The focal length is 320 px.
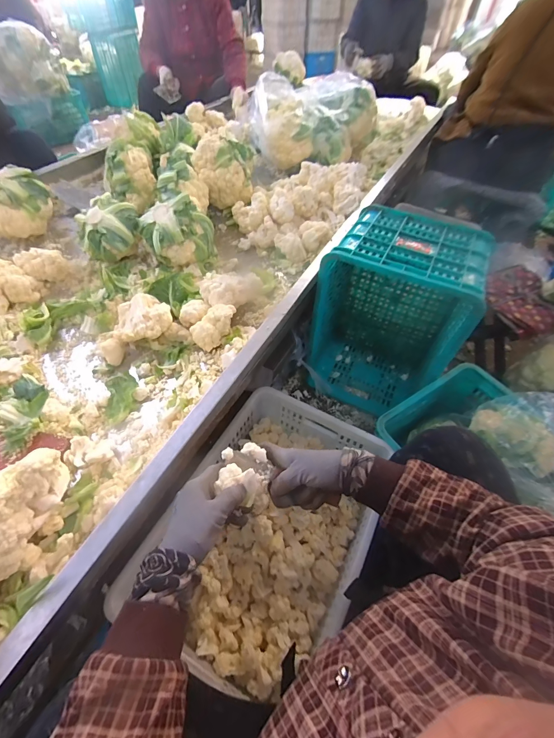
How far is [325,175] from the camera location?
1051 millimetres

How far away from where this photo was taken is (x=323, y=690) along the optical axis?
0.268 m

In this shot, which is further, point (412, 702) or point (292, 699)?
point (292, 699)

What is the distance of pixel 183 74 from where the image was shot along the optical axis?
1688mm

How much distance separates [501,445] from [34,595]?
0.818 metres

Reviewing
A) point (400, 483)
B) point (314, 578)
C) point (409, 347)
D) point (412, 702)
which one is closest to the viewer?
point (412, 702)

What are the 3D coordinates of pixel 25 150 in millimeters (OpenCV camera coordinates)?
(-927, -805, 1168)

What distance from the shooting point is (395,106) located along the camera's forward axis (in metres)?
2.205

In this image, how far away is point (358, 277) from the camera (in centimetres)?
106.3

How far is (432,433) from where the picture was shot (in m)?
0.489

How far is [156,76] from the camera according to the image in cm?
171.9

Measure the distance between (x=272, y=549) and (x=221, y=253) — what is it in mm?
829

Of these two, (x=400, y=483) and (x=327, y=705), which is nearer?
(x=327, y=705)

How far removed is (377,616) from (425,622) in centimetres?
7.1

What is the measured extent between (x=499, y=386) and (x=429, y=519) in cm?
56.6

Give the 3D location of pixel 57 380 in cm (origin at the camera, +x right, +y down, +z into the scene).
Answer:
(-45.9, 2.5, 65.8)

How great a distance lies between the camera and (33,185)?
0.875 m

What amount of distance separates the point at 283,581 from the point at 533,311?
1.000 m

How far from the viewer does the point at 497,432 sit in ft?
2.257

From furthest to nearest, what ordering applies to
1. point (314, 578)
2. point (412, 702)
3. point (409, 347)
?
1. point (409, 347)
2. point (314, 578)
3. point (412, 702)

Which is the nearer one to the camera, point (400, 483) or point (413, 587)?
point (413, 587)

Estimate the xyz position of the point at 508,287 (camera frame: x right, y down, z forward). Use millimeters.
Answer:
(773, -270, 1062)

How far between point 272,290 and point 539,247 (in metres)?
1.820
